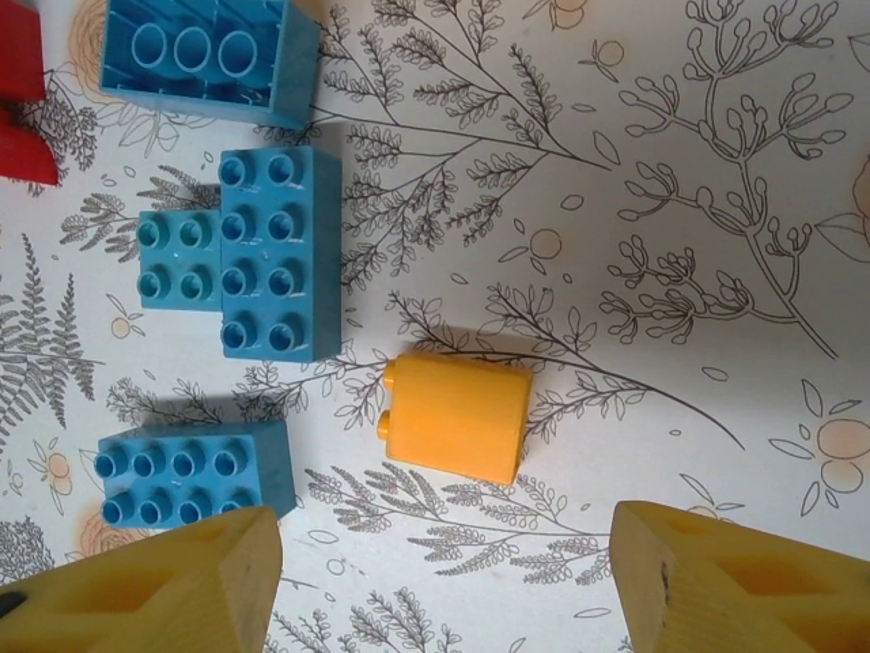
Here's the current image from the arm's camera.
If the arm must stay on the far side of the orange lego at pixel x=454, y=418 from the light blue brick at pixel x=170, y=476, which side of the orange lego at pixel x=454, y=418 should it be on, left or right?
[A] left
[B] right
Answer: B
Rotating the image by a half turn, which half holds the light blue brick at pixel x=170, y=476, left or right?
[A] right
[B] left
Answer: A
